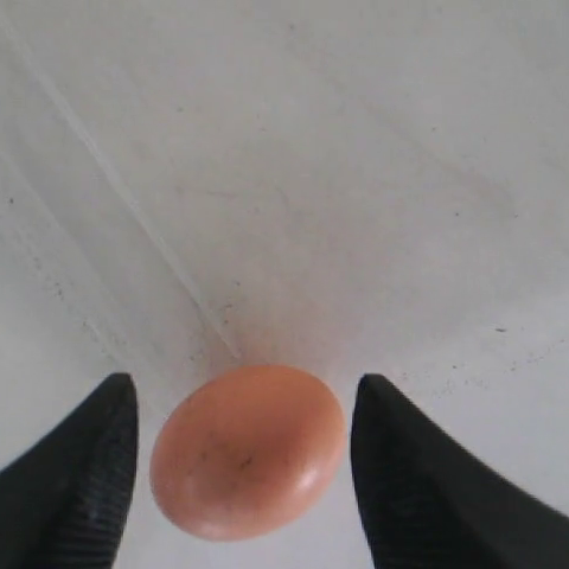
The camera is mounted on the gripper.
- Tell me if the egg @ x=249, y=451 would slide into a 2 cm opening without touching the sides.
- No
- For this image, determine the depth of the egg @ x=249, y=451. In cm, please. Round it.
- 14 cm
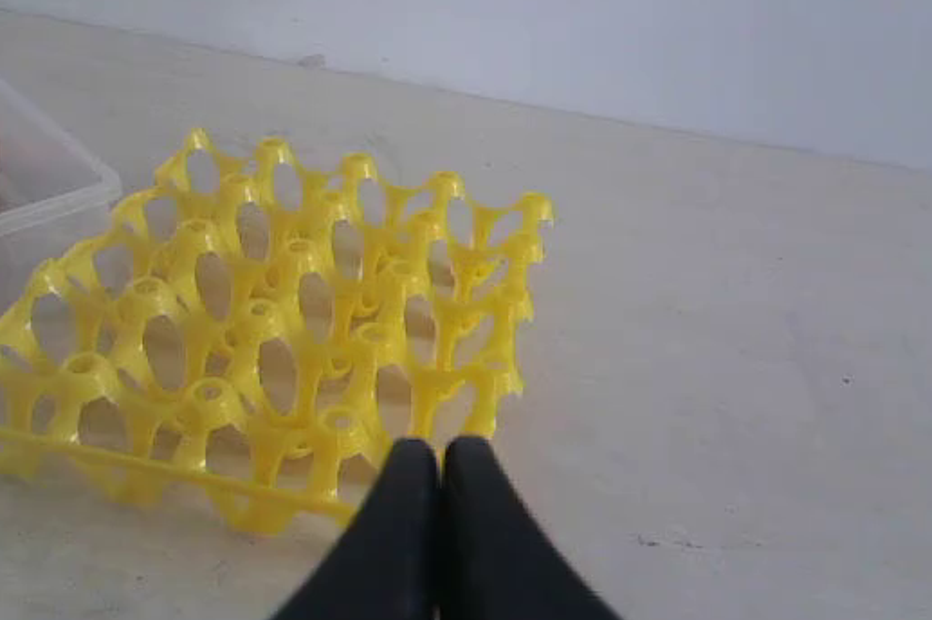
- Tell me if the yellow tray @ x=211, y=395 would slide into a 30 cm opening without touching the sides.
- Yes
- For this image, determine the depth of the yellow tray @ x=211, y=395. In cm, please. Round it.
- 33 cm
